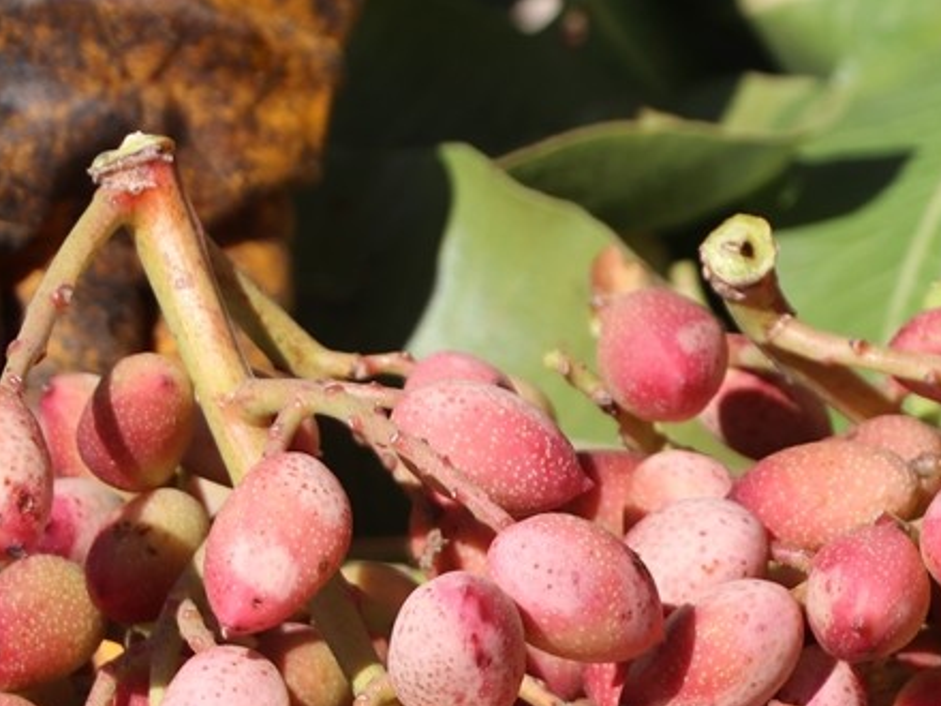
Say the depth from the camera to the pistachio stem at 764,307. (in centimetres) 42.3
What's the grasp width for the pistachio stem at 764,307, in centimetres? 0.6
